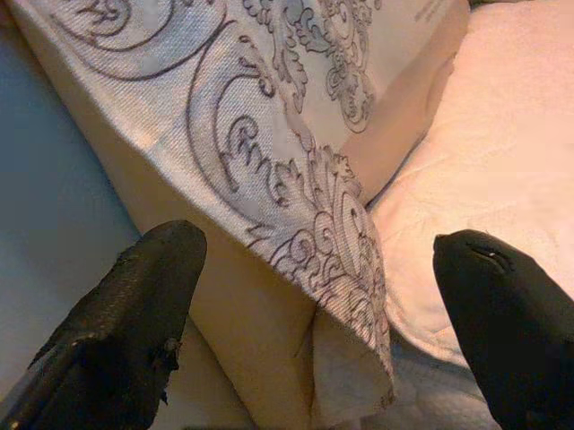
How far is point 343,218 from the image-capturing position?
241mm

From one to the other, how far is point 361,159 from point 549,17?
82.0 cm

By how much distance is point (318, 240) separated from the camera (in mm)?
210

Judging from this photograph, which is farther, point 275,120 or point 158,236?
point 275,120

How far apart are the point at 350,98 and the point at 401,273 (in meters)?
0.198

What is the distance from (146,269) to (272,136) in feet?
0.395

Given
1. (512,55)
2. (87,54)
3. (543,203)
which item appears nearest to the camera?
(87,54)

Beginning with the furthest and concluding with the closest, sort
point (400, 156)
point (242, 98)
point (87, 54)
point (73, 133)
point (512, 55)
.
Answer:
1. point (512, 55)
2. point (400, 156)
3. point (73, 133)
4. point (242, 98)
5. point (87, 54)

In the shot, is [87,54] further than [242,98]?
No

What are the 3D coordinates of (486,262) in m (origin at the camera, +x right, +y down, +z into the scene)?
(0.043, 0.010, 0.079)

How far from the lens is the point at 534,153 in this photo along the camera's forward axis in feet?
1.575

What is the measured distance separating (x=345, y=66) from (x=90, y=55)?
295 millimetres

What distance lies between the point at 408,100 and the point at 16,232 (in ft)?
1.728

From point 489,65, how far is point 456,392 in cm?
64.3

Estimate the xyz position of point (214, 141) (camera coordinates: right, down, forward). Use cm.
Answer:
(-3.2, -3.3, 16.0)

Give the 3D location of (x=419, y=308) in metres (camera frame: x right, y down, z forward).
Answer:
(0.122, 0.086, 0.345)

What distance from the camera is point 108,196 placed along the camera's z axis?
32.0 cm

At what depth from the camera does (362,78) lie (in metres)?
0.437

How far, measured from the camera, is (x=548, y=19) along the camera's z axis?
2.882ft

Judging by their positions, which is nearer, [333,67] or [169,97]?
[169,97]

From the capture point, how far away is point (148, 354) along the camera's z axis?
6.9 cm

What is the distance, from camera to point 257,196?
0.175 m

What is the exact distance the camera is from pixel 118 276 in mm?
71
